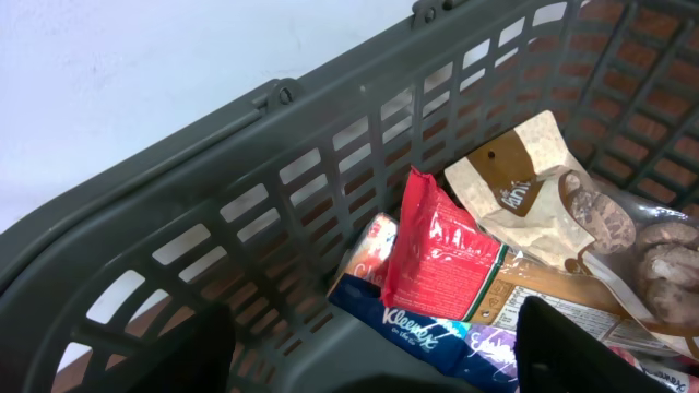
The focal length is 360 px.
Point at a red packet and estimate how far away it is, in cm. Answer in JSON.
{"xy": [445, 260], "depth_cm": 22.0}
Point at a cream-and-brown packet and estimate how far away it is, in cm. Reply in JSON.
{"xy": [601, 234], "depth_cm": 26.2}
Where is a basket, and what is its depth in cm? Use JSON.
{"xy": [222, 219], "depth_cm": 18.2}
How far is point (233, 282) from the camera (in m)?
0.211
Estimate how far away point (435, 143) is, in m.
0.272
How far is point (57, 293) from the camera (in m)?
0.139
